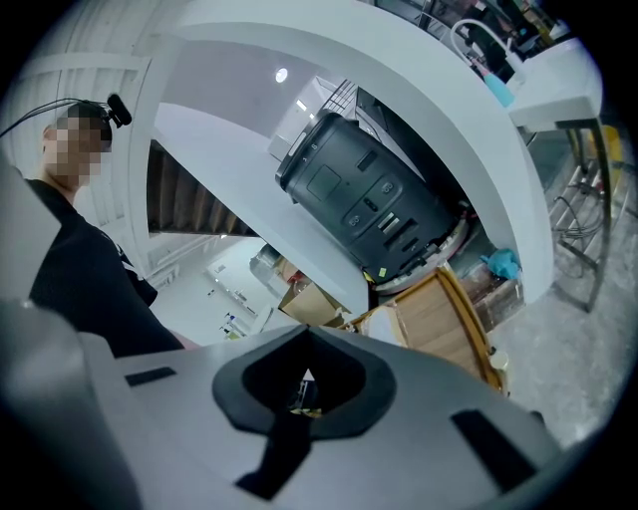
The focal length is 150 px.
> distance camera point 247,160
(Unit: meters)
1.23 m
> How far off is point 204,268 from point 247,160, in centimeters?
245 cm
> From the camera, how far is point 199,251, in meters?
2.73 m
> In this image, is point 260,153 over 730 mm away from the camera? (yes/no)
yes
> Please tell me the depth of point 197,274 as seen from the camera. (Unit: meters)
2.54 m
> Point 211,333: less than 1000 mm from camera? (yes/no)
no
